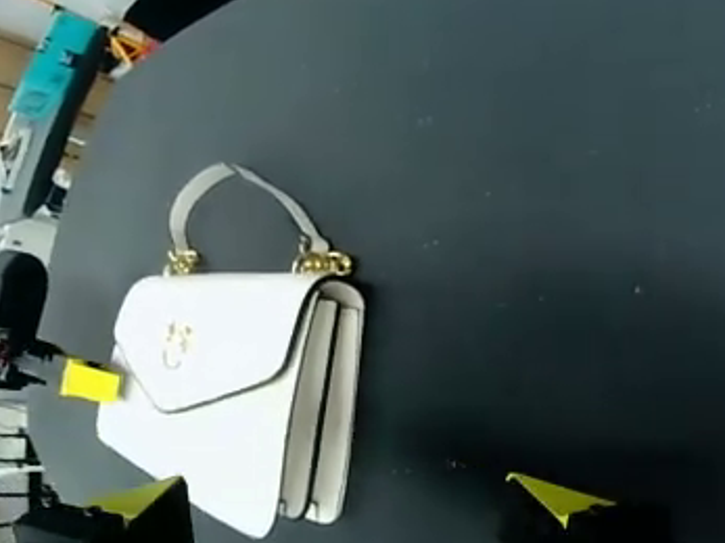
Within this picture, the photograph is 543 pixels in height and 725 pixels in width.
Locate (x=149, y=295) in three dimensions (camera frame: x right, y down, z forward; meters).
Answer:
(-0.151, 0.015, 0.288)

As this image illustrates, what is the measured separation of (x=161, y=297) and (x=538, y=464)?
9.80 inches

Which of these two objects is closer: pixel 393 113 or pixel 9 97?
pixel 393 113

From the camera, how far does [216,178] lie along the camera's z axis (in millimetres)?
360

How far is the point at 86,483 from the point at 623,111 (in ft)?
2.019

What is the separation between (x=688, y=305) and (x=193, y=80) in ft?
1.699

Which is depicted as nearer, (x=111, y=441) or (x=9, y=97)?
(x=111, y=441)

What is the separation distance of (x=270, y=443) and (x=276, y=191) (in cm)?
17.9

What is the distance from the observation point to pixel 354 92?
0.293 meters

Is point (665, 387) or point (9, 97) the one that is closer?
point (665, 387)

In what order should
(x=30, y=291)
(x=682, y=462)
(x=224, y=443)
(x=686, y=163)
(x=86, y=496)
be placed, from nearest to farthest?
(x=682, y=462)
(x=686, y=163)
(x=224, y=443)
(x=30, y=291)
(x=86, y=496)

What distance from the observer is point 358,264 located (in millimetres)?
254

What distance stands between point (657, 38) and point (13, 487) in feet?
11.757

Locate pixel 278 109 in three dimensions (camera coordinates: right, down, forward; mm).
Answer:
(-66, -133, 340)

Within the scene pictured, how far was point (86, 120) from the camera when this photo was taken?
8.140ft

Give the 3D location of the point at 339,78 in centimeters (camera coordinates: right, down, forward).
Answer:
(-1.6, -14.5, 30.7)

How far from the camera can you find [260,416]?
19.8 cm

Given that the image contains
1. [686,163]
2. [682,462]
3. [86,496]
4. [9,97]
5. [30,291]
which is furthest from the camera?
[9,97]

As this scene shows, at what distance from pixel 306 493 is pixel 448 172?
0.186 m

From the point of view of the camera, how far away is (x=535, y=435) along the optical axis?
17.4 centimetres

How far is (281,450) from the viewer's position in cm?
18.6

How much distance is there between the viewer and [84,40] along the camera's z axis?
3.655 ft

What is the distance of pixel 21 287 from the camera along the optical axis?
0.283 meters
